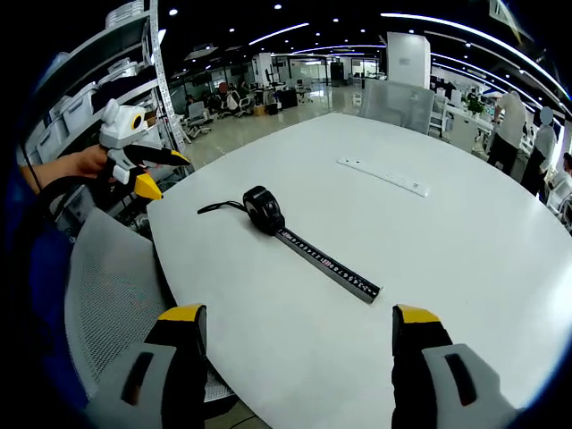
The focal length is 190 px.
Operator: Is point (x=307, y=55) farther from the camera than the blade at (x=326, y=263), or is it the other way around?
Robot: Point (x=307, y=55)
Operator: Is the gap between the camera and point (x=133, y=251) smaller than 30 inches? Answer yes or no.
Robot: Yes
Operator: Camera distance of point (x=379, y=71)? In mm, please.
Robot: 4288 millimeters
